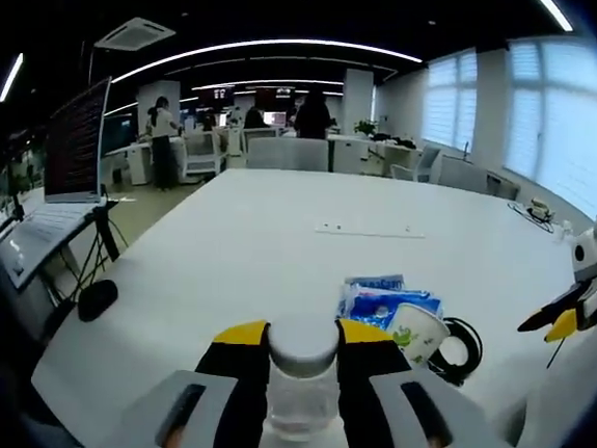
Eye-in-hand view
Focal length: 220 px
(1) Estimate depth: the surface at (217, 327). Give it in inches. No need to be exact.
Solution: 11 inches
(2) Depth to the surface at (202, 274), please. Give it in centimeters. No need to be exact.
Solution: 37 centimeters
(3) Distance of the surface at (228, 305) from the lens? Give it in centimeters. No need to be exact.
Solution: 32 centimeters
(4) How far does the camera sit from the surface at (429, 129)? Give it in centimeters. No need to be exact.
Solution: 347 centimeters
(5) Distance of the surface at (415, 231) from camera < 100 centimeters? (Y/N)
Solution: Y
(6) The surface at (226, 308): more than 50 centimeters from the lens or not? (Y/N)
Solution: N
